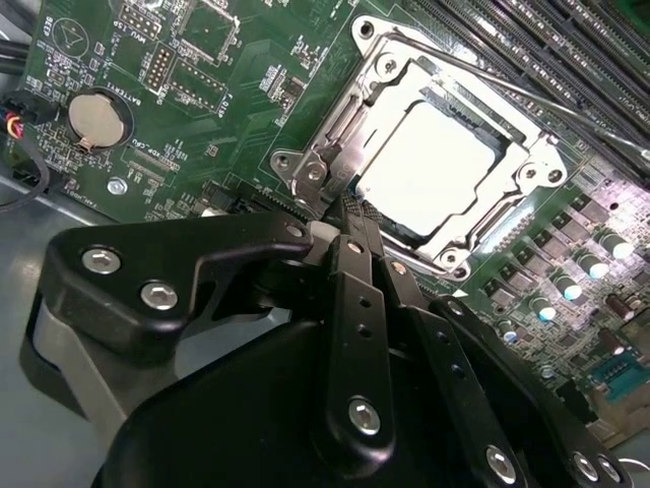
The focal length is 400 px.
Which is more close to camera, the spot at pixel (x=78, y=308) or the spot at pixel (x=525, y=361)?
spot at pixel (x=78, y=308)
what is distance between the thin metal lever at (x=518, y=88) and the spot at pixel (x=390, y=432)
I need it in inches. A rough figure will do.
5
Compute the depth of the coin battery in camera coordinates. I need it in inches. A rough figure will do.
6
Where in the image can you see the green motherboard?
(x=234, y=61)
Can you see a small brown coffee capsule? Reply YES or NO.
NO.
Say the depth of the spot at pixel (x=87, y=270). I need it in inches. A rough figure will do.
3
